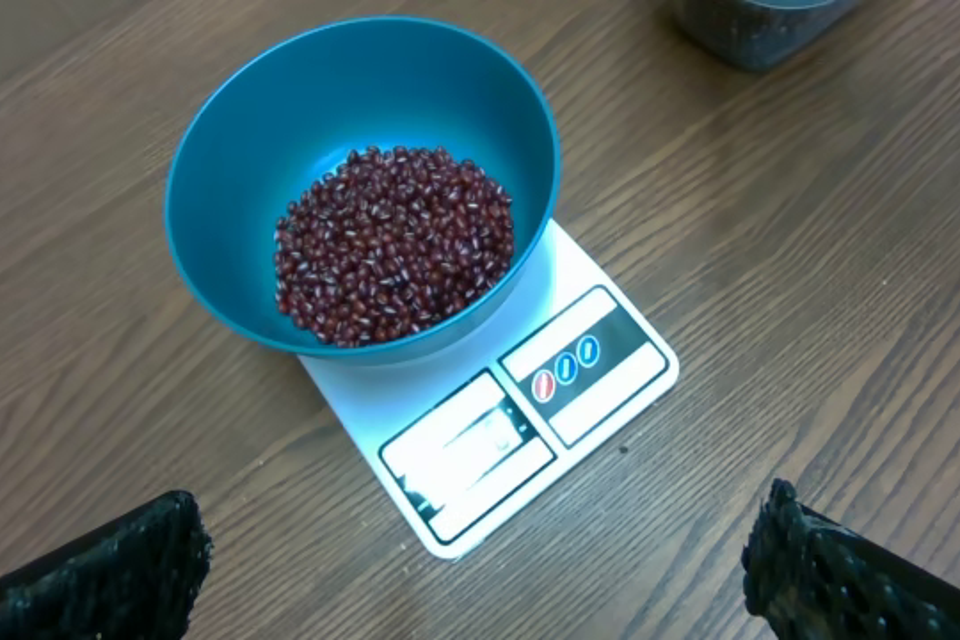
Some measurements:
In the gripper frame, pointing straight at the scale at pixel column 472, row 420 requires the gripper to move down.
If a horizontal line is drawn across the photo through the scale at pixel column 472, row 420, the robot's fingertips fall below it.
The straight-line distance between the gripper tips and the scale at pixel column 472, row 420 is 7 inches.
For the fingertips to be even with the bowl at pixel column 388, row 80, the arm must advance 10 inches.
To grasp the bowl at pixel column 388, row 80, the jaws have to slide left.
